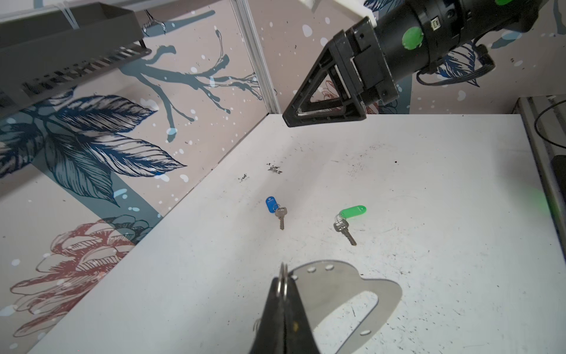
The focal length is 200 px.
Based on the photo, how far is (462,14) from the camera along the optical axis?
0.149 m

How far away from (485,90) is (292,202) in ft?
1.776

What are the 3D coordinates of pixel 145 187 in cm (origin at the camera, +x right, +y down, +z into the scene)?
(-36.4, 3.7, 53.3)

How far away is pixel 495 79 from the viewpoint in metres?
0.467

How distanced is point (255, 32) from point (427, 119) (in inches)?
23.65

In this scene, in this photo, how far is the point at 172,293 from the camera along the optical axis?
36.9 cm

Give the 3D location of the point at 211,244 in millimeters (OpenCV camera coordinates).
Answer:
(-150, 143, 424)

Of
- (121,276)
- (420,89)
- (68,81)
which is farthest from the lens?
(420,89)

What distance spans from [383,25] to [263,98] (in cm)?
70.8

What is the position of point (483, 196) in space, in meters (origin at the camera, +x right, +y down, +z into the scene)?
(0.333, 0.038, 0.328)

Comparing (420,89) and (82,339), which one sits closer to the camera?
(82,339)

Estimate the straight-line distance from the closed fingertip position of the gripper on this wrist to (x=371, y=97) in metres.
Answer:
0.160

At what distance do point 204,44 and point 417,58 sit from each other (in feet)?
2.048

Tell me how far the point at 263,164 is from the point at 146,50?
1.133ft

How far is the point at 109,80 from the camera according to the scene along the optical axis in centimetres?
44.8

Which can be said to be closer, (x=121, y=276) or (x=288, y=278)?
(x=288, y=278)

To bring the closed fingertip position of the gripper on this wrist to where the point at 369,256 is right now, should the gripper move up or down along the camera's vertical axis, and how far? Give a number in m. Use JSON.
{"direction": "down", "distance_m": 0.073}

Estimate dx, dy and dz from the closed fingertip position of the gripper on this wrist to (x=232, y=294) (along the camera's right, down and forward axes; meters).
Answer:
(-0.081, 0.140, 0.240)

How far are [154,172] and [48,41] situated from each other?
328mm

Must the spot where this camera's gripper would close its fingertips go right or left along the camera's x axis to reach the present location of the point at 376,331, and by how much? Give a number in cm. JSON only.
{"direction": "right", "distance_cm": 11.8}

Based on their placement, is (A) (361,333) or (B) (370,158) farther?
(B) (370,158)

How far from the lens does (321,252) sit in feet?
1.116

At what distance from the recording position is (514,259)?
0.259m

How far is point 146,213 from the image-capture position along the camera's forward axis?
21.23 inches

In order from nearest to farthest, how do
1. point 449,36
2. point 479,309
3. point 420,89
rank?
point 449,36
point 479,309
point 420,89

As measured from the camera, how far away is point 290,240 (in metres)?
0.375

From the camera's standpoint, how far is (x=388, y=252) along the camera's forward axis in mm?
309
